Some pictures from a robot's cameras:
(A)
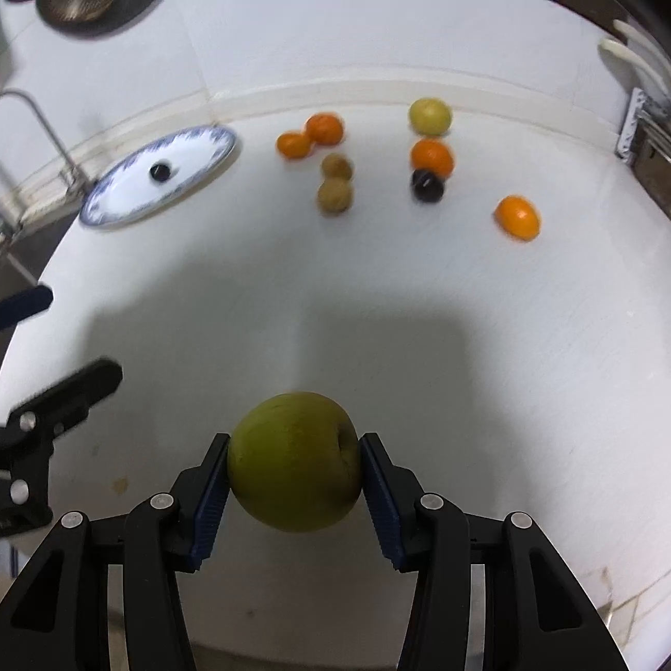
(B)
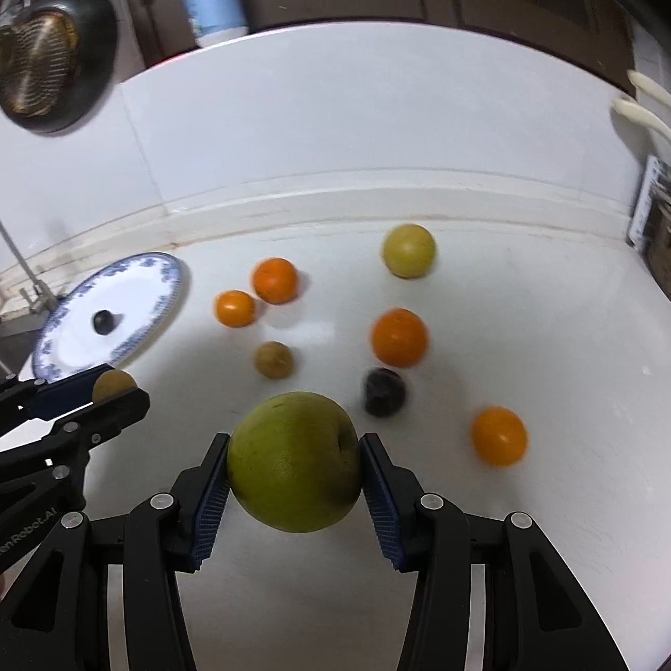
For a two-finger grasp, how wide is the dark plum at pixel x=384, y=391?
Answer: 2.7 centimeters
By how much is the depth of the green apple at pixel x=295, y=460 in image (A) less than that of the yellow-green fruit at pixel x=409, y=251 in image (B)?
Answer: 15.7 centimeters
